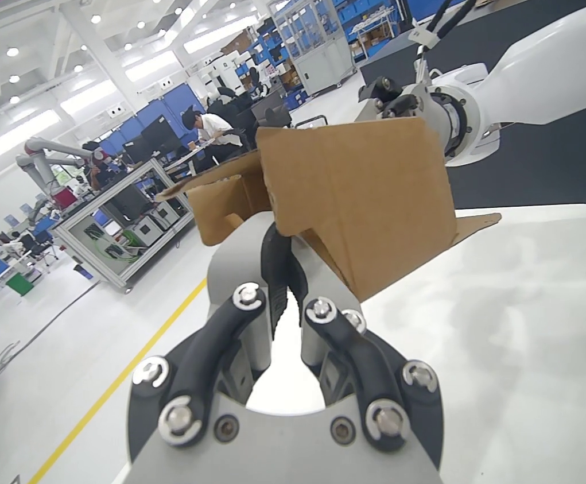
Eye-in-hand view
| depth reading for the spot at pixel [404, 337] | 1.3 feet |
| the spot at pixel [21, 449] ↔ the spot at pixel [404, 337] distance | 9.0 feet |
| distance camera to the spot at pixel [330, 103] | 14.7 feet |
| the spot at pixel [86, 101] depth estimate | 21.9 feet |
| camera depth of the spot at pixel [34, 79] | 19.7 feet |
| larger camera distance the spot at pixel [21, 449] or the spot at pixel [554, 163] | the spot at pixel [21, 449] |
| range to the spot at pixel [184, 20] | 22.7 feet |
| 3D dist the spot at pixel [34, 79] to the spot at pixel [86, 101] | 4.0 feet |
